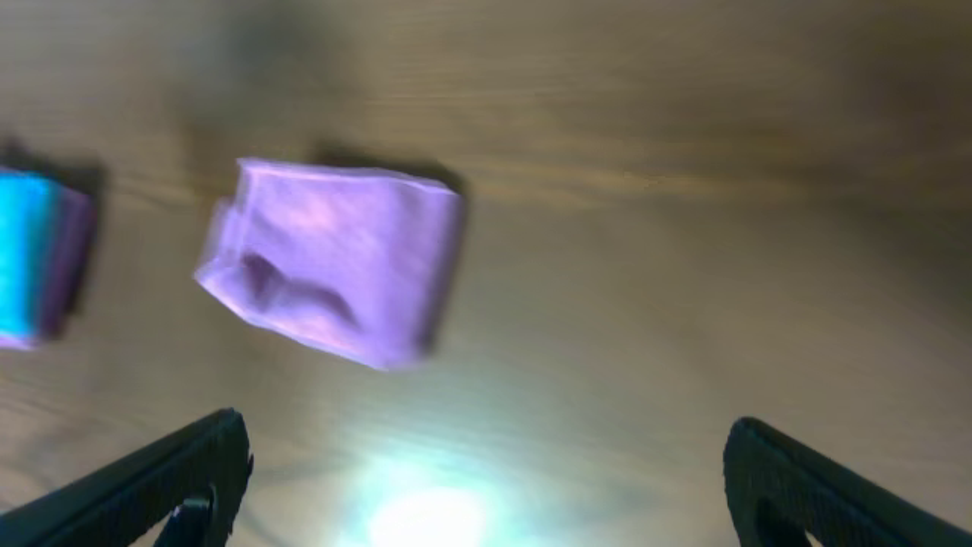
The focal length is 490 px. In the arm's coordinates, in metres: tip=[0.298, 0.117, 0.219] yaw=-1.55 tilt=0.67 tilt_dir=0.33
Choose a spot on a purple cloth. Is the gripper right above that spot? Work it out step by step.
Purple cloth: pixel (325, 266)
Spot straight below the gripper: (568, 396)
Offset right in the picture ≈ -0.151 m
Offset up in the picture ≈ 0.082 m
Picture right, in the arm's axes = (cos(yaw), sin(yaw)) = (cos(-1.55), sin(-1.55)) = (0.021, -1.000)
Picture up, in the arm's axes = (-sin(yaw), cos(yaw)) = (1.000, 0.021)
Move = offset right * picture right + offset up * picture up = -0.151 * (0.021, -1.000) + 0.082 * (1.000, 0.021) = (0.079, 0.153) m
Target = tip + move = (0.298, 0.117) + (0.079, 0.153) = (0.377, 0.270) m
Length of the move = sqrt(0.079^2 + 0.153^2) = 0.172 m
Lined up (within 0.02 m)? 0.172 >= 0.02, so no
